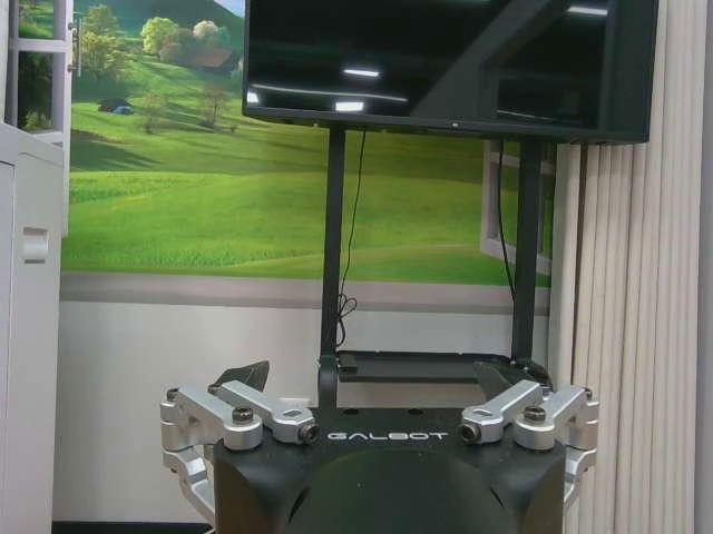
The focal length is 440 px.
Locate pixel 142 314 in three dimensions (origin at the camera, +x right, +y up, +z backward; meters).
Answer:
(-0.582, -0.124, -1.218)

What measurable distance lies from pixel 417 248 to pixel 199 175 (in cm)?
64.3

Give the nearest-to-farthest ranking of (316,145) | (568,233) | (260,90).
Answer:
(260,90)
(568,233)
(316,145)

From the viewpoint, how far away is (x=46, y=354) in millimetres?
929

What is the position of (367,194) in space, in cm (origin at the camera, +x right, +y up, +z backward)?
(4.8, 21.5, -123.5)

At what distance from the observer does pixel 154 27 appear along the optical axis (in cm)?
120.0

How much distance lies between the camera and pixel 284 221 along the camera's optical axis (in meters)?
1.227

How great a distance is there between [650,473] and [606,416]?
219 millimetres

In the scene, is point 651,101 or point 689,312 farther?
point 689,312

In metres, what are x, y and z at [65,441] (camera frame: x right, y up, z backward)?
(-0.801, -0.483, -1.219)

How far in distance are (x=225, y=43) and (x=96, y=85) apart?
1.226ft

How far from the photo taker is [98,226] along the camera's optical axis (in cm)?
120.6

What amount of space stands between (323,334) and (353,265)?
0.236m

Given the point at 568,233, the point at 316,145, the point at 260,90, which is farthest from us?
the point at 316,145

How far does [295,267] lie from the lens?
123.2cm

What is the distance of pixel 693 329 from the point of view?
44.65 inches

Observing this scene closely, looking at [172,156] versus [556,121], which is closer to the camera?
[556,121]

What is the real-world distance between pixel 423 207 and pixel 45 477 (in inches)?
44.02

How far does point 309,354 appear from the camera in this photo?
1242 mm

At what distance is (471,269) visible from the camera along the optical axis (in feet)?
4.114

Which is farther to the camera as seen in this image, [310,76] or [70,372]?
[70,372]

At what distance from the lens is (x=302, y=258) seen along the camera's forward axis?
1232mm

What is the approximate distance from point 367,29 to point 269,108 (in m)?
0.282
